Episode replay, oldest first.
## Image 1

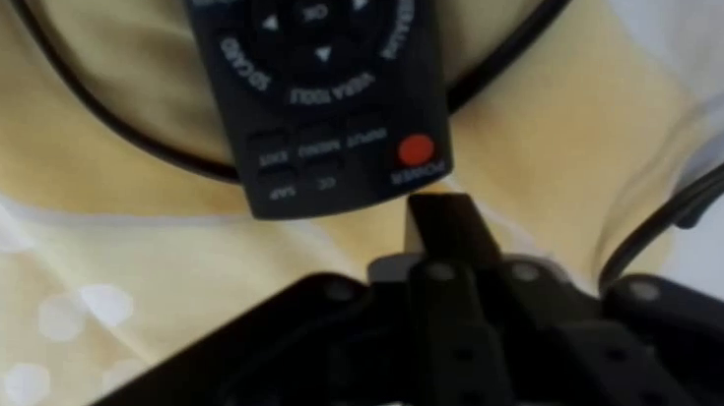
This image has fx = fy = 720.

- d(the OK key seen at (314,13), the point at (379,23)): 13mm.
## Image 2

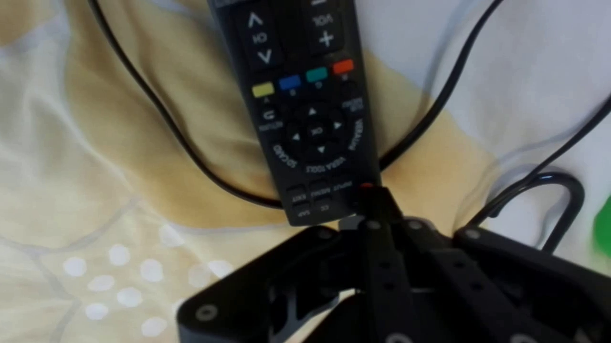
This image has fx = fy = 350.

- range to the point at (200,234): 183mm.
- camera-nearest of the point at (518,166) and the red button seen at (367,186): The red button seen at (367,186).
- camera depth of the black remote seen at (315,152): 151mm.
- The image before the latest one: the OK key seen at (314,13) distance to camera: 139mm.
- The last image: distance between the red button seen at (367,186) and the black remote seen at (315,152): 32mm.
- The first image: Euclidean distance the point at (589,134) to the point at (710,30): 36mm.
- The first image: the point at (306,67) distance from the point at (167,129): 40mm.
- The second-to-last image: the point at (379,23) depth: 143mm.
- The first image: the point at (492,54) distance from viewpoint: 168mm.
